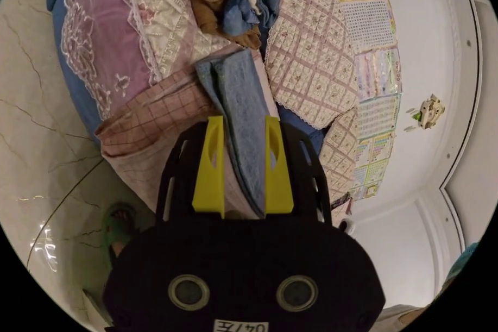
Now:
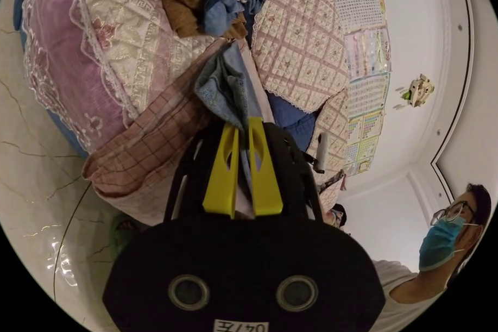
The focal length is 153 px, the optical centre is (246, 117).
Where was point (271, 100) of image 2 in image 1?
[281, 113]
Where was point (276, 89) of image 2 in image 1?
[286, 102]
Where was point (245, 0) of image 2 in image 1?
[259, 13]
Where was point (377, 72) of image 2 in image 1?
[388, 93]
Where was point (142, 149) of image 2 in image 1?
[161, 107]
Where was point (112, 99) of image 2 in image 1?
[144, 62]
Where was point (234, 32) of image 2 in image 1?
[249, 42]
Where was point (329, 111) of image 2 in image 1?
[338, 129]
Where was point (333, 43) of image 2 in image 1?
[343, 60]
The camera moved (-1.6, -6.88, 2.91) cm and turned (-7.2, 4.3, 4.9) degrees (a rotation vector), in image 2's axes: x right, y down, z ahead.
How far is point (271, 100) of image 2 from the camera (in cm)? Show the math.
Same point in image 1: (281, 113)
Lens distortion: small
Without the rotation = (281, 113) rotated by (7.2, -4.3, -4.9) degrees = (268, 91)
Parallax in y = 91 - 100 = -9 px, too small to triangulate
Estimated depth ≈ 105.6 cm
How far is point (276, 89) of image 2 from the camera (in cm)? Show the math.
Same point in image 1: (286, 102)
Lens distortion: small
Without the rotation = (286, 102) rotated by (7.2, -4.3, -4.9) degrees = (272, 80)
Parallax in y = 80 - 89 = -9 px, too small to triangulate
Estimated depth ≈ 96.3 cm
